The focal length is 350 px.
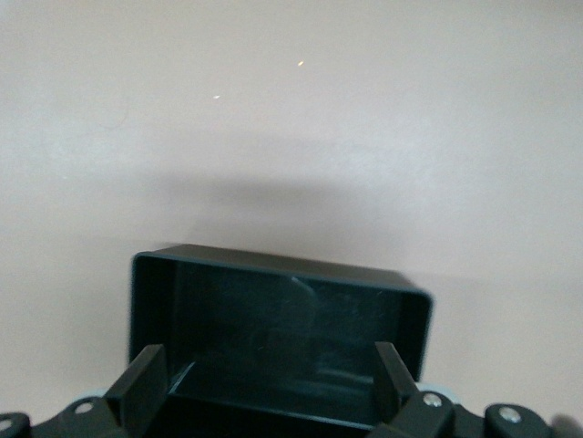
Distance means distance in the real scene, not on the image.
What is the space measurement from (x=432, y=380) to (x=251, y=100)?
1.454 feet

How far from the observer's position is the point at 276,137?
0.460m

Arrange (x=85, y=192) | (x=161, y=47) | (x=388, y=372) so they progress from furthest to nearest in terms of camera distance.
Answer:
1. (x=85, y=192)
2. (x=161, y=47)
3. (x=388, y=372)

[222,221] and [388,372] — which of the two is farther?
[222,221]

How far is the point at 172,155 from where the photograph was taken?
18.75 inches

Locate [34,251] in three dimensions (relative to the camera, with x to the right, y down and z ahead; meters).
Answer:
(-0.380, 0.045, 0.511)

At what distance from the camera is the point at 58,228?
50.4cm

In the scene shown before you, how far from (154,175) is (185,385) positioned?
0.280 m

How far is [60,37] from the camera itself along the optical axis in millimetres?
476

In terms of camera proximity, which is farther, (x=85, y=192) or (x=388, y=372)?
(x=85, y=192)

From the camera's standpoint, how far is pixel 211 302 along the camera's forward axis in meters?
0.478

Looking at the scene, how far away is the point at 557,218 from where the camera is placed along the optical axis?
43.6 cm

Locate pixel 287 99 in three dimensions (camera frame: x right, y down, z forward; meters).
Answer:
(-0.008, -0.156, 0.454)

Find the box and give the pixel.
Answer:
[273, 260]

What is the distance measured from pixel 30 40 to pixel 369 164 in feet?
1.611

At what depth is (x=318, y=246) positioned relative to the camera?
0.470 metres

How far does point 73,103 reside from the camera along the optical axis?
482 mm

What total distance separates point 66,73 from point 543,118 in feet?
2.046
